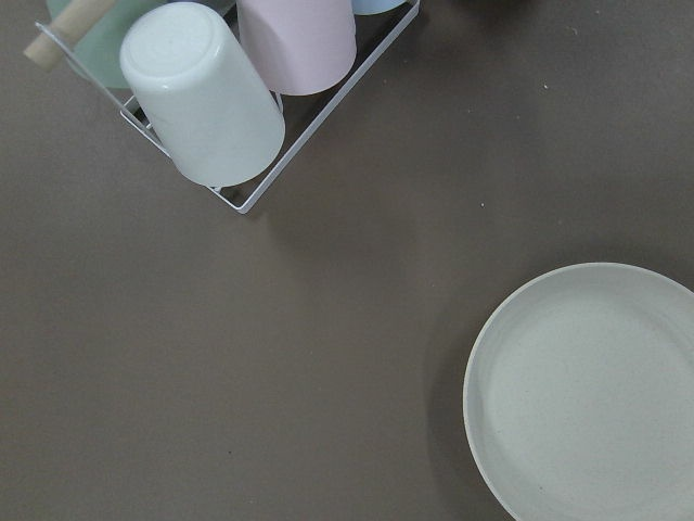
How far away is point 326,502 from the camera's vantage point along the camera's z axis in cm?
36.8

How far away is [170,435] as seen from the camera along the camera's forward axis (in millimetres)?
381

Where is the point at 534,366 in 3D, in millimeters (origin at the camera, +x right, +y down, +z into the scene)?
(138, 76, 371)

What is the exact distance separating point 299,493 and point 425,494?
92mm

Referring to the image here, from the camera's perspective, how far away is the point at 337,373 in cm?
38.1

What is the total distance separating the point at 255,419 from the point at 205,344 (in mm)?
69

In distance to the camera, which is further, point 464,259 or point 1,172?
point 1,172

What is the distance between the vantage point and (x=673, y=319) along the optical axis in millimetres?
361

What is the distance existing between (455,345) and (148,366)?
237mm

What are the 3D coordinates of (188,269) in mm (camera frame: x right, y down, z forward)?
(-126, 6, 399)

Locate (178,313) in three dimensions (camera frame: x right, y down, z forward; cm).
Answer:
(-13.2, 4.0, 39.4)

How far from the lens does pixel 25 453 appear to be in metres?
0.39

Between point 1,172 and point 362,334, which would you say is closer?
point 362,334

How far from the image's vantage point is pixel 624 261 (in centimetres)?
38.4

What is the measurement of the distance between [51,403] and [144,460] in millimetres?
87

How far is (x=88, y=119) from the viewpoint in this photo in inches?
16.65

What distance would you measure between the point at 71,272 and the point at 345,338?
0.23m

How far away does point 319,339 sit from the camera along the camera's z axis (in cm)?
38.6

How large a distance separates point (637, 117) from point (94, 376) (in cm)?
47.2

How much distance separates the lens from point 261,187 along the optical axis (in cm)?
39.9

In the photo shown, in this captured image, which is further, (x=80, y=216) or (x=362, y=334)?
(x=80, y=216)
